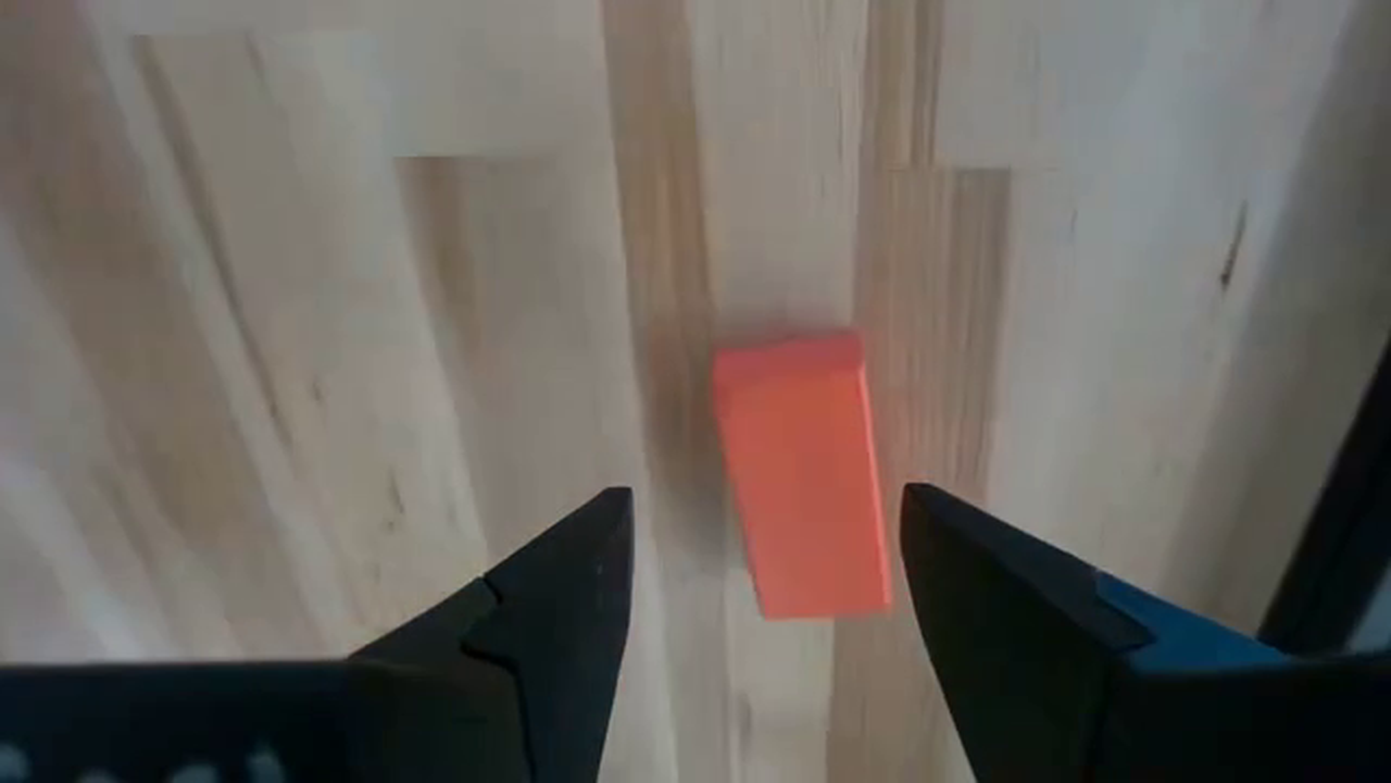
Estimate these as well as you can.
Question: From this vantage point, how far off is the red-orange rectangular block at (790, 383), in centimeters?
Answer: 13.1 cm

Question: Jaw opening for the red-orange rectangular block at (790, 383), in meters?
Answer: 0.027 m

